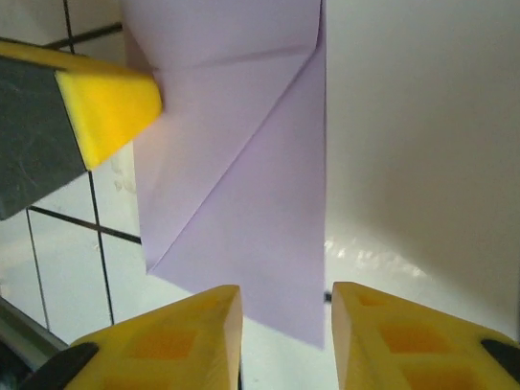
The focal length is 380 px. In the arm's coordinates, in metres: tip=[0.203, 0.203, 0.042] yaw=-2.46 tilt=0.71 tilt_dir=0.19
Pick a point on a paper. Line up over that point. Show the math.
Paper: pixel (223, 6)
Where the gripper would land: (346, 261)
Offset right in the image ≈ -0.045 m
Offset up in the image ≈ 0.083 m
Image right, in the arm's axes = (cos(yaw), sin(yaw)) = (cos(-2.46), sin(-2.46)) = (-0.777, -0.630)
Image up, in the arm's axes = (-sin(yaw), cos(yaw)) = (0.630, -0.777)
Move = offset right × image right + offset up × image up = -0.045 × (-0.777, -0.630) + 0.083 × (0.630, -0.777) = (0.087, -0.036) m
New position = tip + move = (0.203, 0.203) + (0.087, -0.036) = (0.290, 0.167) m
Distance to move = √(0.087² + (-0.036)²) = 0.094 m
Lined up before moving (within 0.02 m)? 0.094 ≥ 0.02, so no
